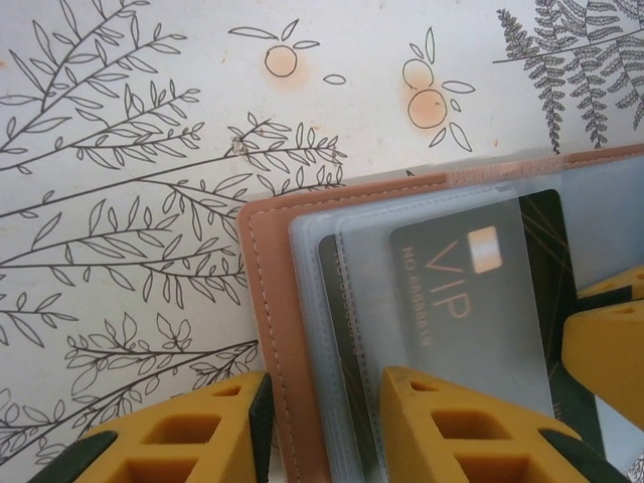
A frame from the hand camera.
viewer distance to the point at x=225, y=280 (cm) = 9.6
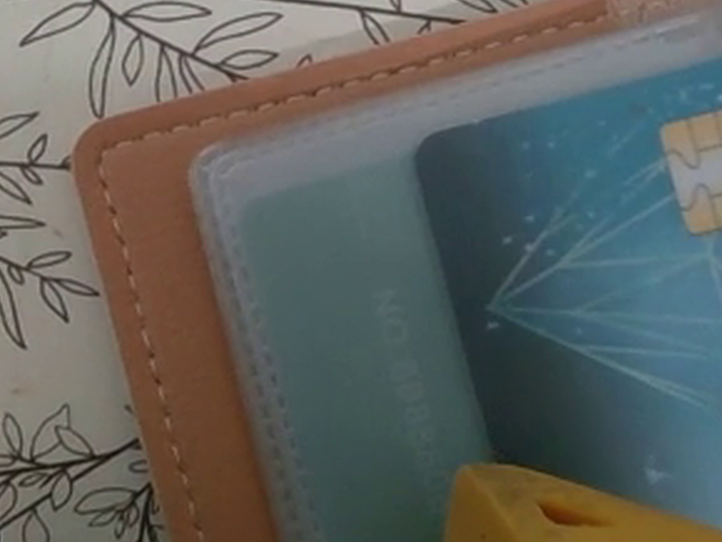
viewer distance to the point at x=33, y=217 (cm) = 9.9
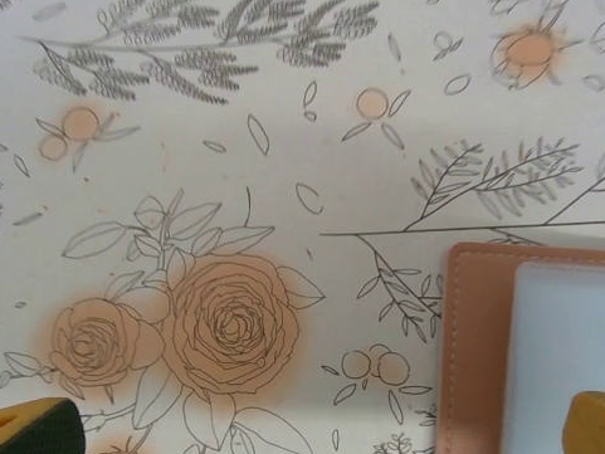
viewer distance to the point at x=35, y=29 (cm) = 15.9
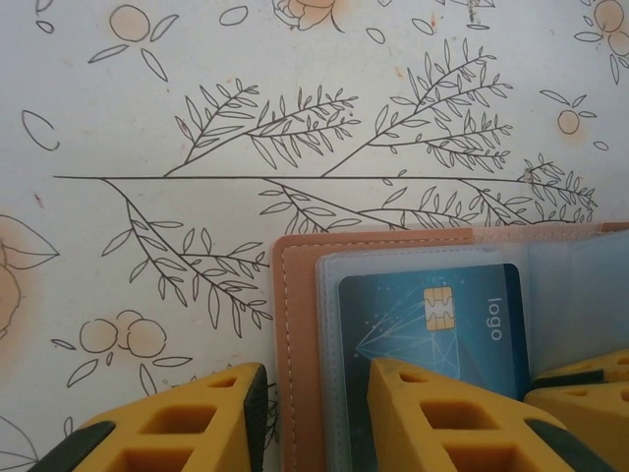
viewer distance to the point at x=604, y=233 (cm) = 12.4
